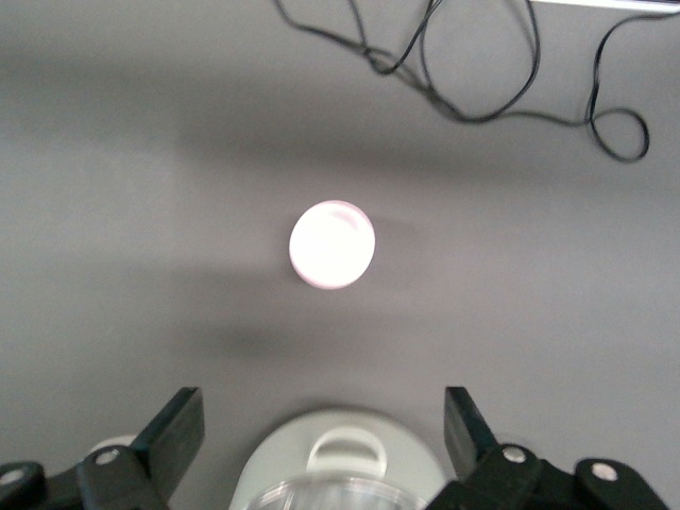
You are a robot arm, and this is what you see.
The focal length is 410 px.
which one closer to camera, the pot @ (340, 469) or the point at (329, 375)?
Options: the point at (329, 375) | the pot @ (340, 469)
the pot @ (340, 469)

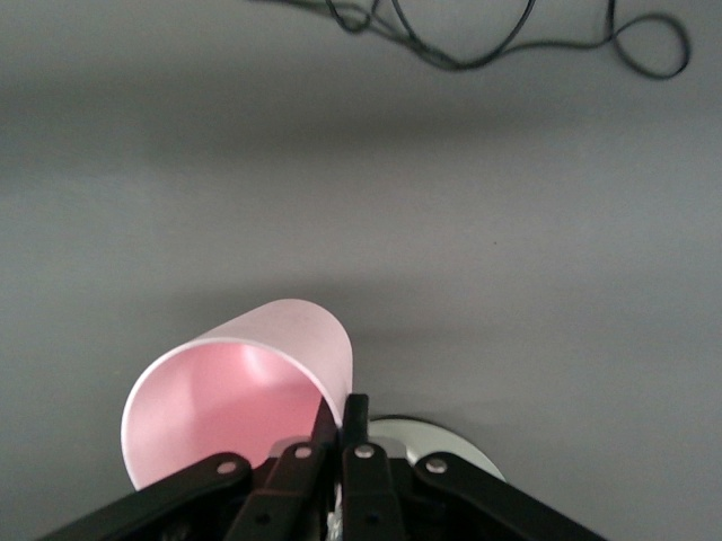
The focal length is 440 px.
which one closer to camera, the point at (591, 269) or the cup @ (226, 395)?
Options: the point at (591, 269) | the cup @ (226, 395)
the cup @ (226, 395)

